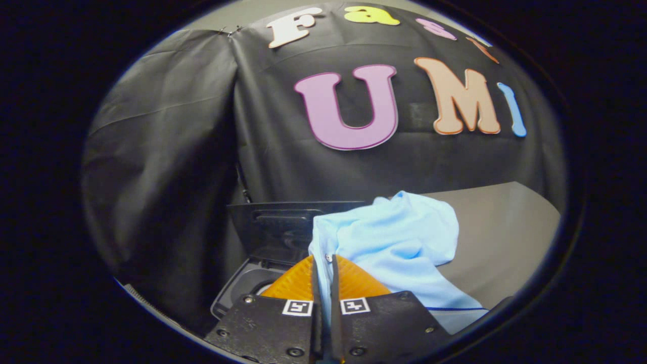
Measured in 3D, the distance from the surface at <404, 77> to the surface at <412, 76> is 2.9 centimeters.
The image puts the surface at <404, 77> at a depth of 32.2 centimeters.
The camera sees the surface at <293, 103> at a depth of 39.6 centimeters.
